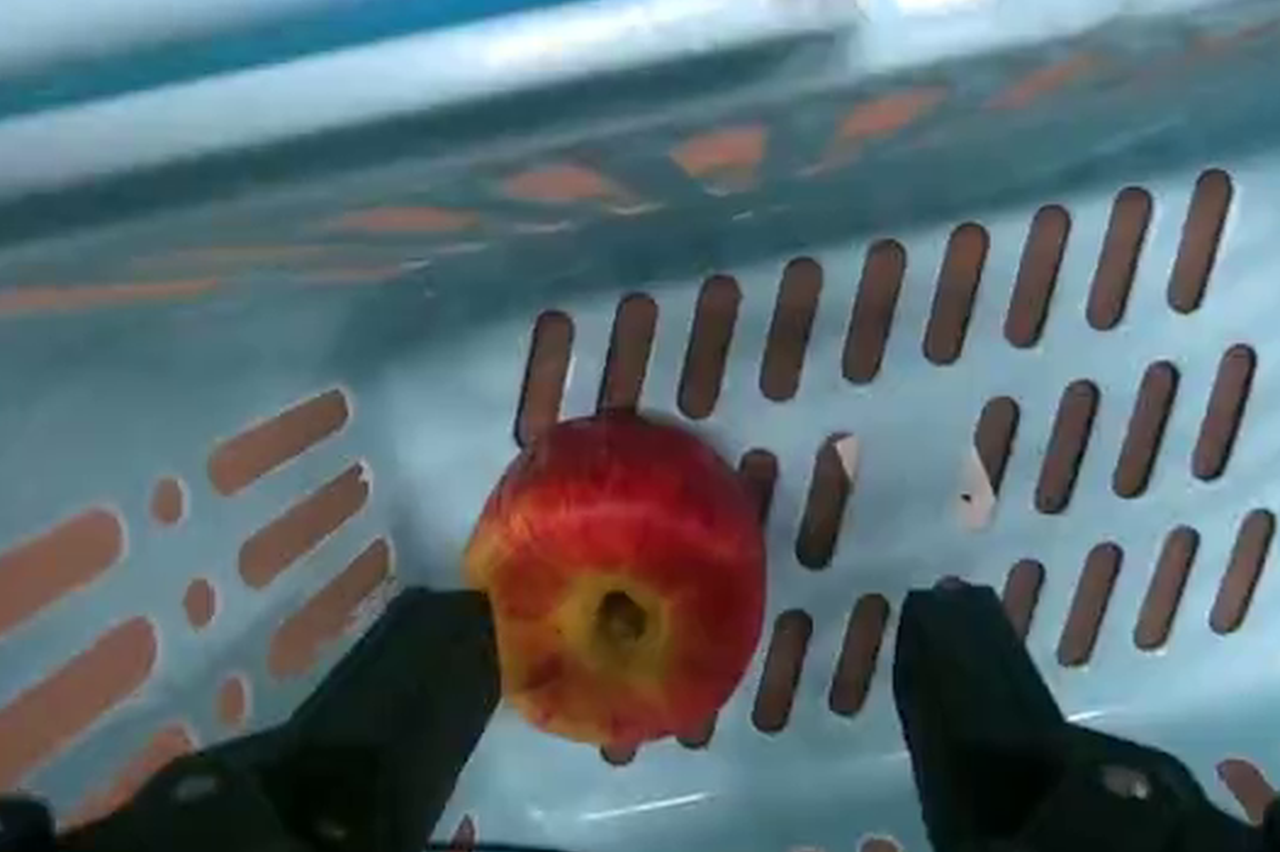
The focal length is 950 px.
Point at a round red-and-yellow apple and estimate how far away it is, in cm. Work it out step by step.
Location: (614, 580)
Endpoints: (596, 415), (640, 743)
Size in pixels = √((640 - 596)² + (743 - 415)²) = 331 px
True size ≈ 7.2 cm
Distance from the camera = focal length · true size / size in pixels = 950 · 7.2 / 331 = 20.7 cm
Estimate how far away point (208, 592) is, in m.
0.169
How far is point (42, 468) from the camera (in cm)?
13.5
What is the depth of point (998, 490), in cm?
25.3
